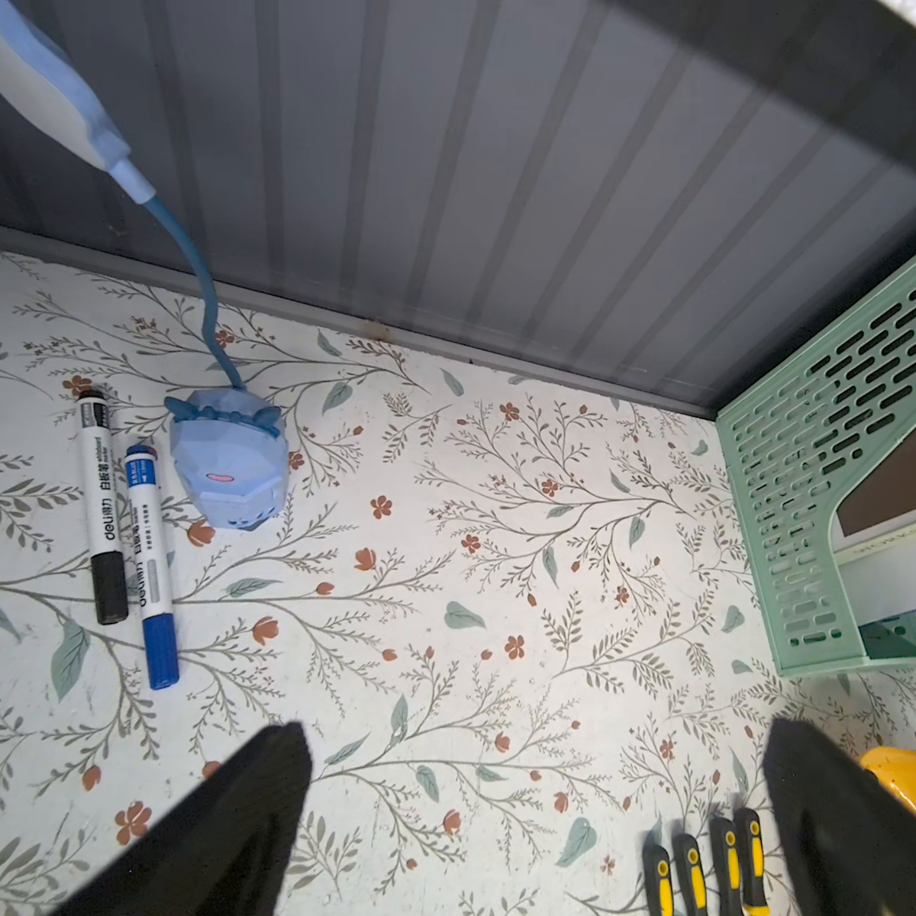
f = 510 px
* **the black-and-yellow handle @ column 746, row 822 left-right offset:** right by 6 in
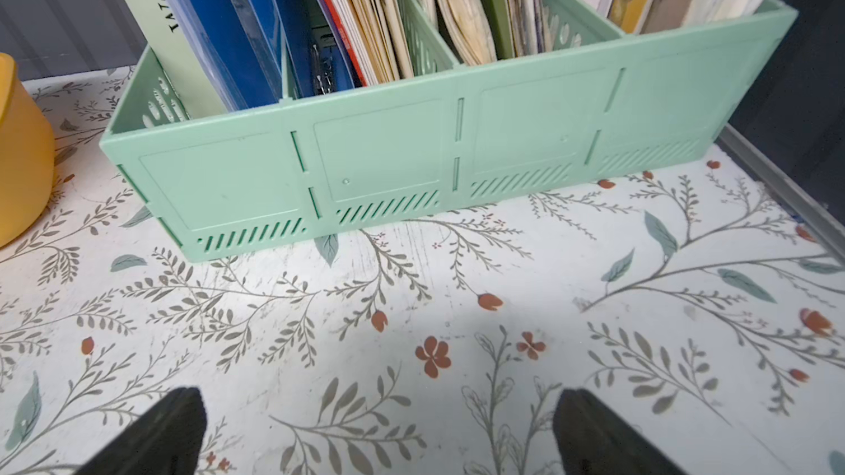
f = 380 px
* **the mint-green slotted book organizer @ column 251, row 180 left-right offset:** left by 3 in
